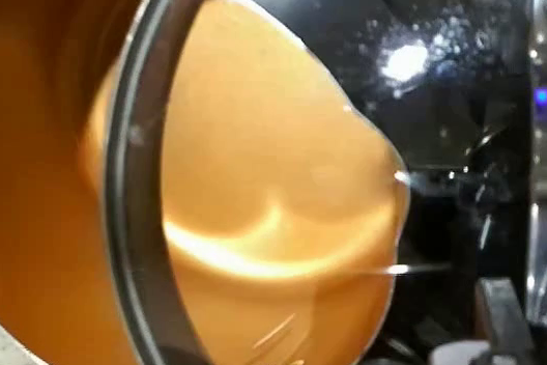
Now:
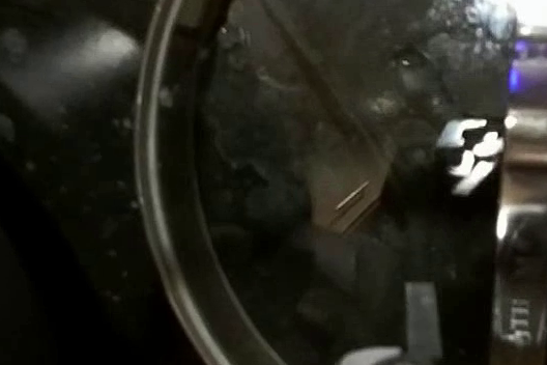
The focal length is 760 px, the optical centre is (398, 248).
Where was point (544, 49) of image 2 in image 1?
moved
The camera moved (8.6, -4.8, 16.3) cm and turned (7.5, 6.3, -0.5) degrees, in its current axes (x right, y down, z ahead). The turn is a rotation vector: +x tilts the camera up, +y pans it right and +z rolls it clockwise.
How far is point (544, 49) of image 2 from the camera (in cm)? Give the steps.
In image 1: it moved, so can't triangulate
Estimated depth ≈ 17.9 cm
